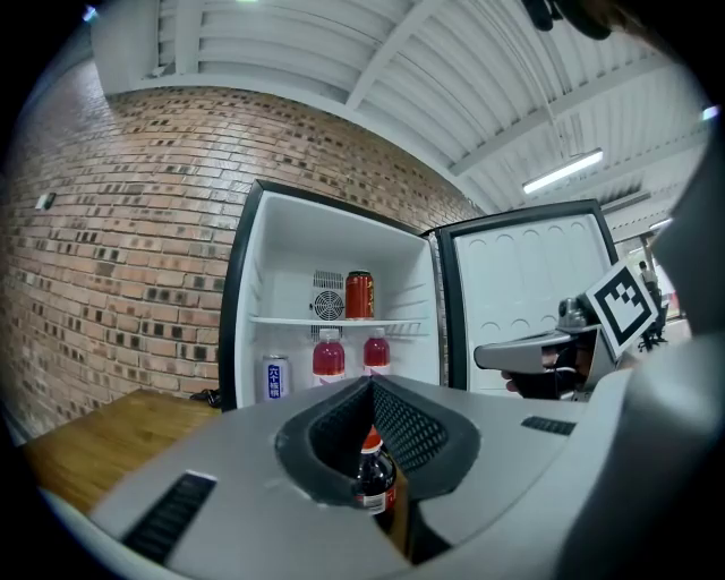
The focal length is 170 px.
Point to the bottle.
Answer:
(373, 475)

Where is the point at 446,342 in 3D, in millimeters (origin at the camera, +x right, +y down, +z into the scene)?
(178, 117, 338)

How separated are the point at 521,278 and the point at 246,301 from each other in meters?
0.487

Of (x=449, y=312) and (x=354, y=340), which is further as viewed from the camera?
(x=354, y=340)

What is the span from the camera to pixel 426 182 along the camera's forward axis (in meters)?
1.307

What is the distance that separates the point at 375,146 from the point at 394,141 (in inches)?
13.87

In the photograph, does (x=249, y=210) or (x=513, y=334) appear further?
(x=513, y=334)

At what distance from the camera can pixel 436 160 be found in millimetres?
1579

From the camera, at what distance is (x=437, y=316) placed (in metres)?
0.371

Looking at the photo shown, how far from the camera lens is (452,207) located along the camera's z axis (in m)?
1.485

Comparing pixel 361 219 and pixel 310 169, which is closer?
pixel 361 219

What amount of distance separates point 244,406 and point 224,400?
0.027 metres

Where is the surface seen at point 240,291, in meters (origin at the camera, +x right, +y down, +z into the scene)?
(-0.162, 0.004, 0.197)

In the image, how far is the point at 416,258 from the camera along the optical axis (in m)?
0.431

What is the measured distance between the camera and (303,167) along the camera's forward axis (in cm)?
71.6

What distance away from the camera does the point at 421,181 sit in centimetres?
126.3

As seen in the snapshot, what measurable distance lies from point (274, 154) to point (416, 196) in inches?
38.46

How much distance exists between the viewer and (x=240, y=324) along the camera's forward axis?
0.189 metres
